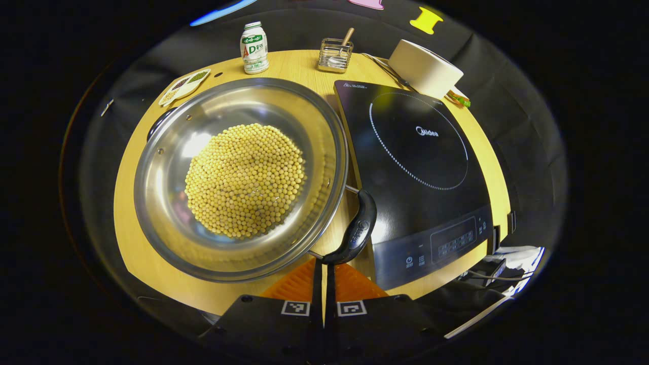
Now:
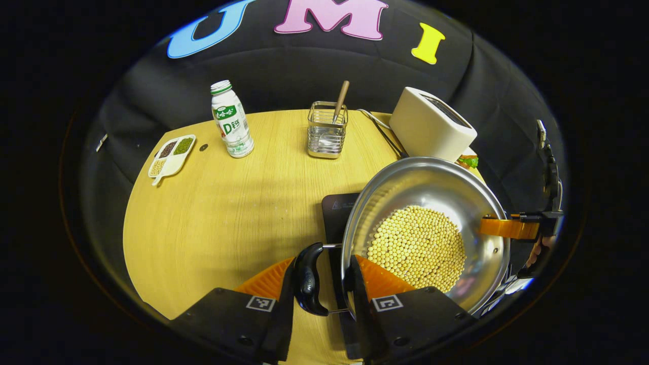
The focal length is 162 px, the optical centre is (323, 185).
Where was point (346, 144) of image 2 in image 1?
[350, 67]
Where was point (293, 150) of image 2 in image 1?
[304, 68]
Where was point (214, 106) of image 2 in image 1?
[244, 36]
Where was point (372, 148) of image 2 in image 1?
[373, 73]
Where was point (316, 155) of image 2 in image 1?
[325, 69]
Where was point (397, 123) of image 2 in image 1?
[394, 62]
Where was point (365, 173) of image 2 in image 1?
hidden
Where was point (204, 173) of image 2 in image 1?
hidden
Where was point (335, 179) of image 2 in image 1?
hidden
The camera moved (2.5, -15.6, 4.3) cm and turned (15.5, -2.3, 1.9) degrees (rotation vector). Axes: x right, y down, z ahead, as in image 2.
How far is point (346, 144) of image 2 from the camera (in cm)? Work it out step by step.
In image 1: (350, 67)
Lens distortion: too large to triangulate
Depth ~ 38.5 cm
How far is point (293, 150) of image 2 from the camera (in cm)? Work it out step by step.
In image 1: (304, 68)
Lens distortion: too large to triangulate
Depth ~ 36.4 cm
